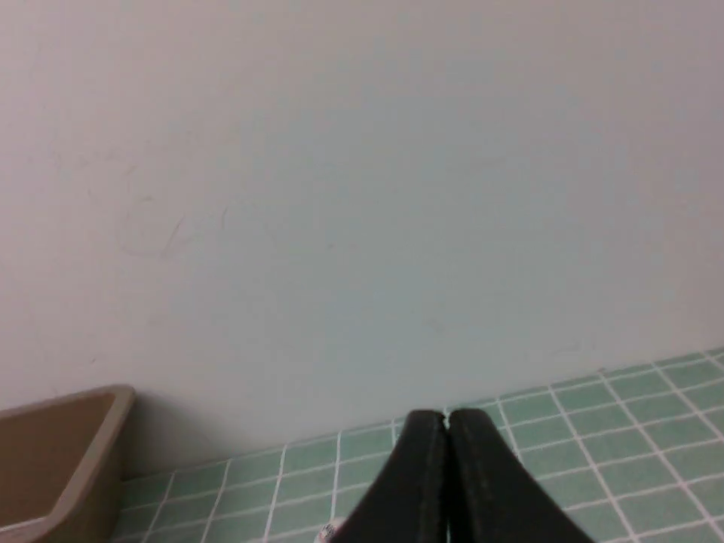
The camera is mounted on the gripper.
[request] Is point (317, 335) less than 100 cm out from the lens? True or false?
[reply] true
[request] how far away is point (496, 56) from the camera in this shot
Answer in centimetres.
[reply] Around 53.4 cm.
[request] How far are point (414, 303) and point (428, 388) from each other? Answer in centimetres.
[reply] About 8.2 cm apart.
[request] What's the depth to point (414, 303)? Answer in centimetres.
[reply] The depth is 59.9 cm.
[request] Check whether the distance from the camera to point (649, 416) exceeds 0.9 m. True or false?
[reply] false
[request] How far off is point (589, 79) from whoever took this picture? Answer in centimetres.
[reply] 54.3 cm from the camera.
